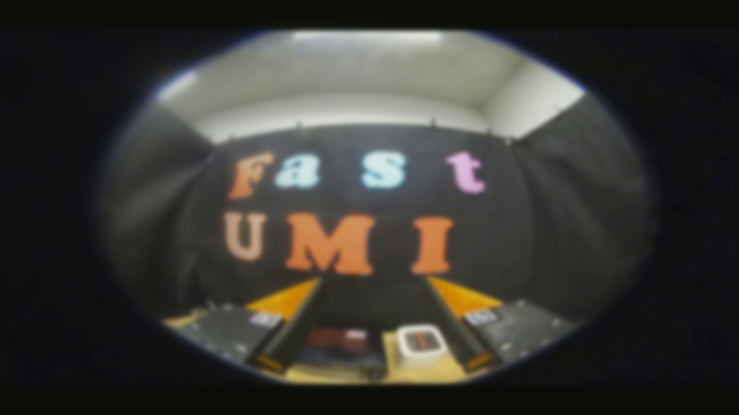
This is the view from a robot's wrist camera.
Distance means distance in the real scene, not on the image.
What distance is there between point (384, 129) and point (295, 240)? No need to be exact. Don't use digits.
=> twenty-seven inches
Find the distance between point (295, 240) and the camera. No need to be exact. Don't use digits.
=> twenty-eight inches
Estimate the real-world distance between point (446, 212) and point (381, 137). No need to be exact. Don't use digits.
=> nineteen inches
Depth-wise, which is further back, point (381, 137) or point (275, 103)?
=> point (275, 103)
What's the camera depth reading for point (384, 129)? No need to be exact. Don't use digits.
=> thirty-two inches
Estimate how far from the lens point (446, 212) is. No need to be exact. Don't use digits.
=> twenty-nine inches
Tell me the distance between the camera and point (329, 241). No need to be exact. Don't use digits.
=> twenty-eight inches
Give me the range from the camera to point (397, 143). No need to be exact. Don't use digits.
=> thirty-one inches
